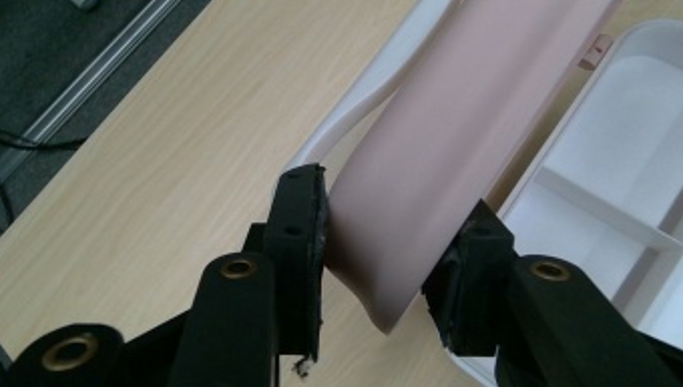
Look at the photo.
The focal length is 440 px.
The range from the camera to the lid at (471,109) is 8.7 cm.
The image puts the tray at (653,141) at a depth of 24.4 cm.
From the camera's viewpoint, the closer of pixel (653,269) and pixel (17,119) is pixel (653,269).
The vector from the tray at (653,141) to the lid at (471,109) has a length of 21.6 cm.
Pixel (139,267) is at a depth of 39.1 cm.
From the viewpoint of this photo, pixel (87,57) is 135.4 cm away.
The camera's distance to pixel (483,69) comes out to 8.8 cm.
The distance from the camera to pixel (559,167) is 24.9 cm.
